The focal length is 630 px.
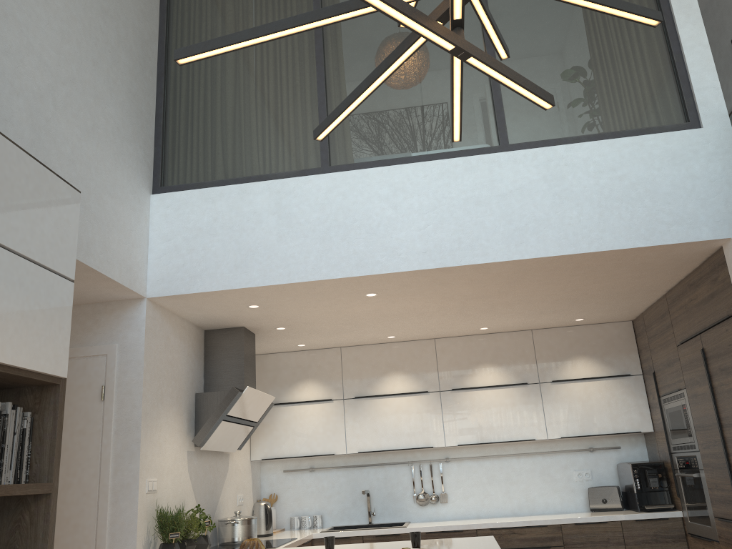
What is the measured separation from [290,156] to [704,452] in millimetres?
3396

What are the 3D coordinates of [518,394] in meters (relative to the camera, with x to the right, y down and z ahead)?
(1.32, 1.04, 5.48)

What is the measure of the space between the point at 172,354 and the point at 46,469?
6.26 ft

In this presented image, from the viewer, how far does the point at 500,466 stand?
221 inches

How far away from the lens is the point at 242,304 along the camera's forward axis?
4.22 m

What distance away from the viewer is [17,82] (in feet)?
9.42

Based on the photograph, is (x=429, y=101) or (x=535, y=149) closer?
(x=535, y=149)

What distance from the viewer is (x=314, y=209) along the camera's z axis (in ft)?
13.0

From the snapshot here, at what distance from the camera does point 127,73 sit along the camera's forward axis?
3.99 m

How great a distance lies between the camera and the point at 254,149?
419cm

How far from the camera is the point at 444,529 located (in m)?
4.98

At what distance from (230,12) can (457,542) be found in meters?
3.86

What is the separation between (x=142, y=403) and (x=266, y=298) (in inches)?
38.5

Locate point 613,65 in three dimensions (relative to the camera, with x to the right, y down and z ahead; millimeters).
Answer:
(1571, -1326, 4021)

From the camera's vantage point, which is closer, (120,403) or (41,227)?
(41,227)

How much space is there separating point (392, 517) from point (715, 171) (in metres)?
3.82

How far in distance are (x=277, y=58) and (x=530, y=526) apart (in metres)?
3.96

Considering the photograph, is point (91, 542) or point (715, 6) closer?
point (91, 542)

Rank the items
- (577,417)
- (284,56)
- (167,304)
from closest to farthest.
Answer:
(167,304)
(284,56)
(577,417)

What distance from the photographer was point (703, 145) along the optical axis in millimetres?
3738

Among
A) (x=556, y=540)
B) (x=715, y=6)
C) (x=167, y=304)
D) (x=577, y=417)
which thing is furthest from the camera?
(x=715, y=6)

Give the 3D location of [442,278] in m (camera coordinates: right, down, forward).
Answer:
(0.48, 0.02, 3.94)

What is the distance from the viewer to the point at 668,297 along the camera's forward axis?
4.63 meters
